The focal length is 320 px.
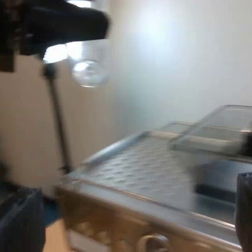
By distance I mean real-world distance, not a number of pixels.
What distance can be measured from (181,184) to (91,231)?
113 millimetres

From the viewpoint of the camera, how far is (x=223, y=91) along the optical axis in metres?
1.144

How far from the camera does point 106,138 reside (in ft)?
5.185

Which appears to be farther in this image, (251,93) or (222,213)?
(251,93)

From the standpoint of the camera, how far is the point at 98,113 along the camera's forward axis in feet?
5.139

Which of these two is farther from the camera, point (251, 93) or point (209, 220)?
point (251, 93)

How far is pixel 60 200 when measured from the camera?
1.253 ft

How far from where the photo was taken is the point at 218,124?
0.446 meters

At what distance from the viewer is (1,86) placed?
2.040m

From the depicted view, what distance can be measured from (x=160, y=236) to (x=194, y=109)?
0.973m

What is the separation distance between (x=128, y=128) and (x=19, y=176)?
110.9cm

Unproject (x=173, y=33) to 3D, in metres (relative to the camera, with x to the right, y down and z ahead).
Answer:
(0.179, -0.346, 1.210)

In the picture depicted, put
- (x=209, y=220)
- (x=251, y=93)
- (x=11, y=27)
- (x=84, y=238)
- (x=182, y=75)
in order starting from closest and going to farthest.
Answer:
(x=11, y=27) < (x=209, y=220) < (x=84, y=238) < (x=251, y=93) < (x=182, y=75)

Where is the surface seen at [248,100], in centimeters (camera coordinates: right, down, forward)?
(41.5, -8.7, 109.5)

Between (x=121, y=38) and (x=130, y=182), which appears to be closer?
(x=130, y=182)

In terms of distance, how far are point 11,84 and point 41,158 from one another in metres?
0.475

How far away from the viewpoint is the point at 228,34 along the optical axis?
1.093 m

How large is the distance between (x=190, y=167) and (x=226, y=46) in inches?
34.67

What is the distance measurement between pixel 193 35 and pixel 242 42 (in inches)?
6.99

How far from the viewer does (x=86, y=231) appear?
364mm

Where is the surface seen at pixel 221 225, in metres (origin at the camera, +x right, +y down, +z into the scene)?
(0.085, 0.088, 0.283)

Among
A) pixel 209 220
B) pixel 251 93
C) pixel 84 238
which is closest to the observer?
pixel 209 220

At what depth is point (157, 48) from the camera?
1.269 meters
